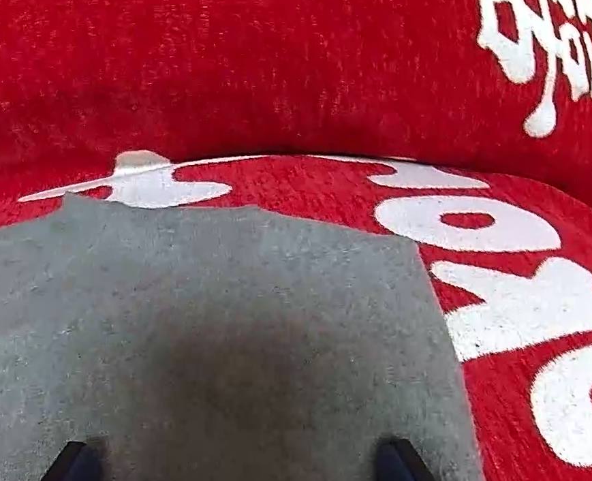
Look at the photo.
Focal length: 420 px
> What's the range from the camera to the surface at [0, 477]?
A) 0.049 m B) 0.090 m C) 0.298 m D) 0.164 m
B)
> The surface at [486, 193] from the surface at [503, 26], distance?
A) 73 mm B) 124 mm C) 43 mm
B)
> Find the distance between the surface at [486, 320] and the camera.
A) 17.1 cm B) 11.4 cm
A)
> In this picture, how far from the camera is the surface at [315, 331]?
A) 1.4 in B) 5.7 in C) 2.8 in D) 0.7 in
B)
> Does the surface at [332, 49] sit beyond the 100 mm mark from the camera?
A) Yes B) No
A)
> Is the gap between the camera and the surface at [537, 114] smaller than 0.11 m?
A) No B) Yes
A)
